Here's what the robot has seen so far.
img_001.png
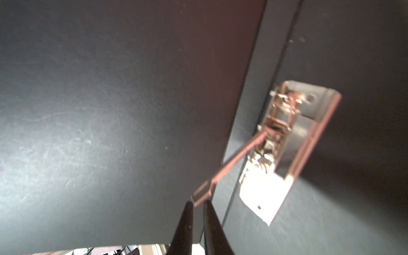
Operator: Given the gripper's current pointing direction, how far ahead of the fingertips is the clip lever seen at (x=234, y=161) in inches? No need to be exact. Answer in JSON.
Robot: {"answer_in": 1}
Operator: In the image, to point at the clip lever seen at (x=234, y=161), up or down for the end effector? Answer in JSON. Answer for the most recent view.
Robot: {"answer": "up"}
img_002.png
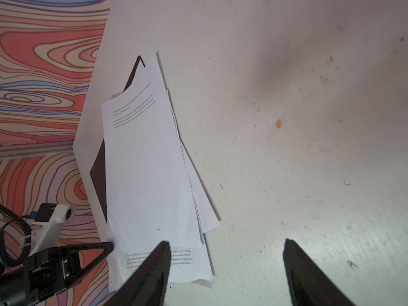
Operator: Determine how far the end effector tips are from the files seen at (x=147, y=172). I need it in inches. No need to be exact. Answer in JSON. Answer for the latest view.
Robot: {"answer_in": 12}
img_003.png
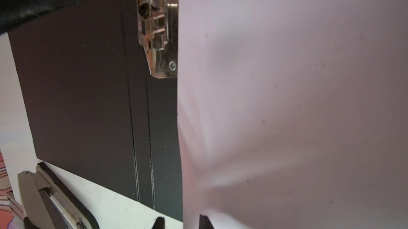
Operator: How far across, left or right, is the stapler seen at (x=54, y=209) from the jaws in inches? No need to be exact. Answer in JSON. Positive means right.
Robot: {"right_in": -7}
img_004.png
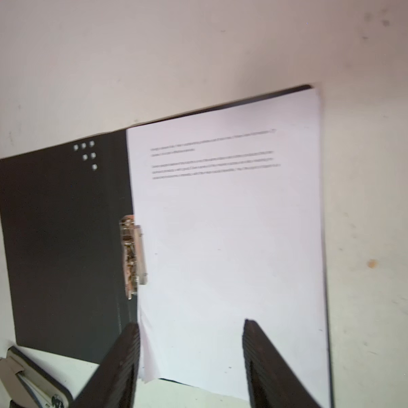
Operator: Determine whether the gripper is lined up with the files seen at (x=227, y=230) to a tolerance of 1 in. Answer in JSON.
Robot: {"answer": false}
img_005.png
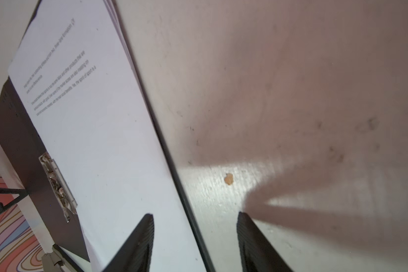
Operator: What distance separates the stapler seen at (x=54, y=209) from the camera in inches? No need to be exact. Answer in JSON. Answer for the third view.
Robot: {"answer_in": 9}
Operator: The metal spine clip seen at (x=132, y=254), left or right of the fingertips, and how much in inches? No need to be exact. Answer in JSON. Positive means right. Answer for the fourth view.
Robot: {"right_in": -3}
